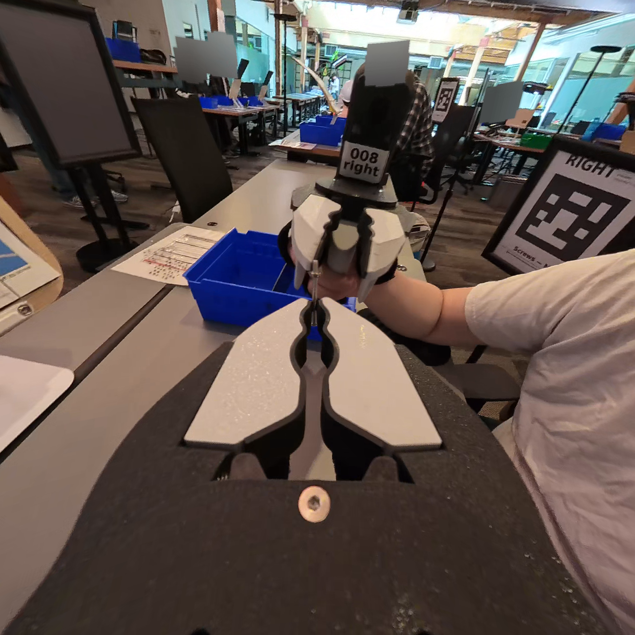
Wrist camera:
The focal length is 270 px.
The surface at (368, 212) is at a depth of 19.4 centimeters.
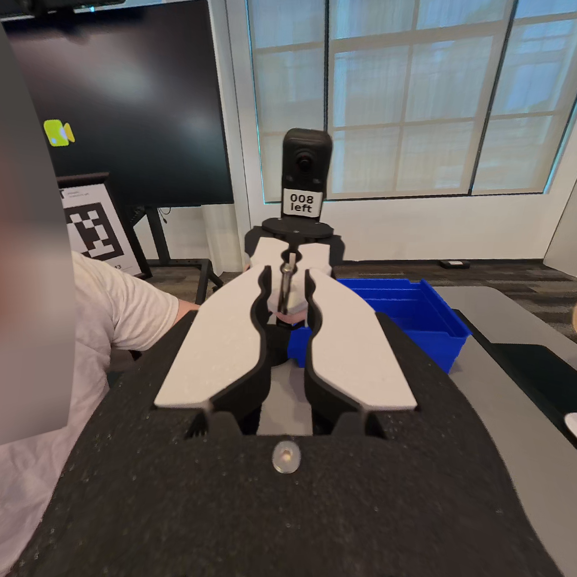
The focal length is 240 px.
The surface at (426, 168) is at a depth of 257.3 centimeters.
